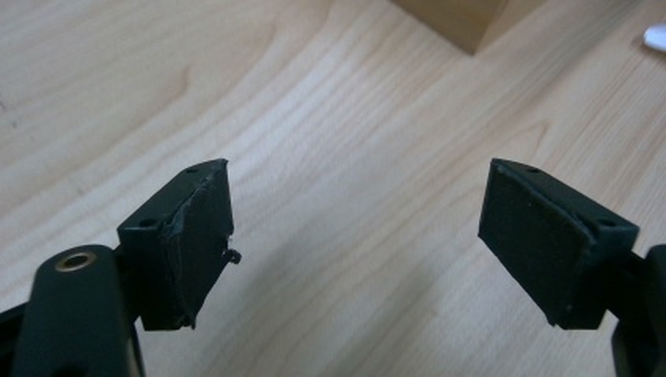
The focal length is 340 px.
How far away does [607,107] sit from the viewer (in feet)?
0.521

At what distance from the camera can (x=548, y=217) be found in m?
0.064

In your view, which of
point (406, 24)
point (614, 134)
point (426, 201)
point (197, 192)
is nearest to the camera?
point (197, 192)

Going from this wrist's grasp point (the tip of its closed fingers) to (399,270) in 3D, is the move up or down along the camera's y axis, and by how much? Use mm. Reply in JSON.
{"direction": "down", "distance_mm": 22}

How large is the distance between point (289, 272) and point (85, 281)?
0.065 metres

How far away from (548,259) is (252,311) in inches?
3.38

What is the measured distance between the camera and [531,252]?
69mm

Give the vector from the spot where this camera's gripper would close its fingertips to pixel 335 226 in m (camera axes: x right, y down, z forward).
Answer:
(-0.009, 0.008, 0.013)

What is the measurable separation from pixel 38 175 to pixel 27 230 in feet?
0.073

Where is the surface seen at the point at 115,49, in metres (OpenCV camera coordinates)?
(-0.102, -0.065, 0.159)

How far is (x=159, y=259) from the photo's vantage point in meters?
0.068

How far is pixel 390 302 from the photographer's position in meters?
0.114

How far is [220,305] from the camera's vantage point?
111 mm

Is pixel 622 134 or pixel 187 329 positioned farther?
pixel 622 134

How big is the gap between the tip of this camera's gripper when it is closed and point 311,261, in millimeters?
27

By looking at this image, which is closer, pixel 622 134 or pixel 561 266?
pixel 561 266

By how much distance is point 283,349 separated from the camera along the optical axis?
10.6cm

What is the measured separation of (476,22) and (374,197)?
3.85 inches

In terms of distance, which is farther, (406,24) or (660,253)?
(406,24)

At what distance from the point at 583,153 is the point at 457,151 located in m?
0.056

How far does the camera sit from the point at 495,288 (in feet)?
0.387

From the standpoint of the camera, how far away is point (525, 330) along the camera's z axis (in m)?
0.112

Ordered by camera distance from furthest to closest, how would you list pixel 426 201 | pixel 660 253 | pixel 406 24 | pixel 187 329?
pixel 406 24 → pixel 426 201 → pixel 187 329 → pixel 660 253

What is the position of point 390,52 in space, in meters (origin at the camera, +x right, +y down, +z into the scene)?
(0.029, -0.067, 0.168)

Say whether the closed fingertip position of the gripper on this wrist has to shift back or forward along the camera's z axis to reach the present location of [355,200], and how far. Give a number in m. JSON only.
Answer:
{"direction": "forward", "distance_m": 0.018}

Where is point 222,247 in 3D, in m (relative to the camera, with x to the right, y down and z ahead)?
(-0.030, 0.016, 0.093)

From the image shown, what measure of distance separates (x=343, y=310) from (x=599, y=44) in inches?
7.57
